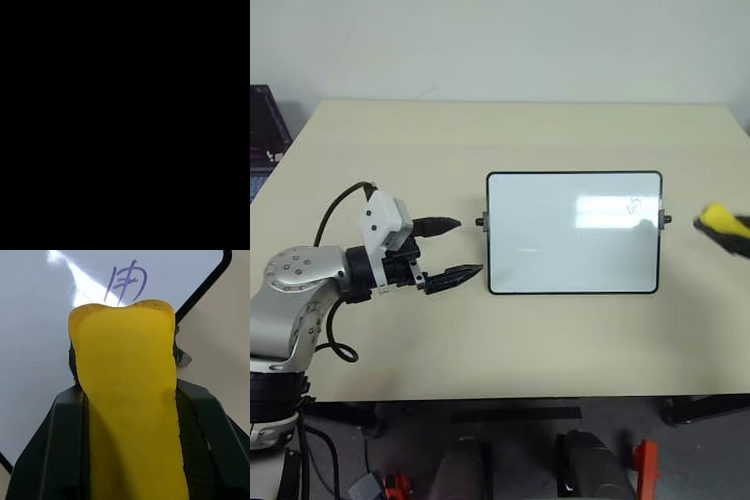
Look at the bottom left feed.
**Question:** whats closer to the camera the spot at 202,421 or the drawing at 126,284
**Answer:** spot at 202,421

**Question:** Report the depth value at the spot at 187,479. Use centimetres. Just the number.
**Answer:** 8.1

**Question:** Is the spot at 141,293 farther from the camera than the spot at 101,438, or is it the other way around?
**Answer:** spot at 141,293

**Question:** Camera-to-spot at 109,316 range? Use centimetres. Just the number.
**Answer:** 9.1

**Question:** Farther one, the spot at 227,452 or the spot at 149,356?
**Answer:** spot at 149,356

